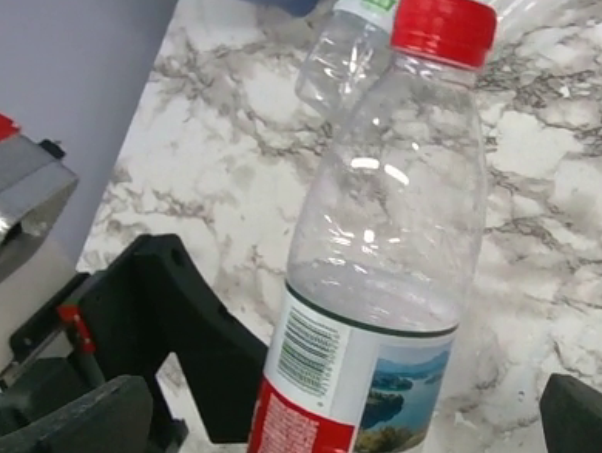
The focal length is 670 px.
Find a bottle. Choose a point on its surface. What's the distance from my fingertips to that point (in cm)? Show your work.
Where the fingertips would meet: pixel (341, 388), depth ≈ 14.9 cm
Bottle: pixel (392, 217), depth ≈ 21.1 cm
Ahead = object depth − fingertip depth = 21.1 − 14.9 = 6.2 cm
Right of the fingertips ≈ 1.3 cm
Down from the fingertips ≈ -4.6 cm
Total distance = √(ahead² + right² + down²) = √(6.2² + 1.3² + (-4.6)²) = 7.8 cm
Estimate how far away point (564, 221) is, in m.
0.420
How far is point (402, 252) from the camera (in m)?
0.213
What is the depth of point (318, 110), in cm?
55.5
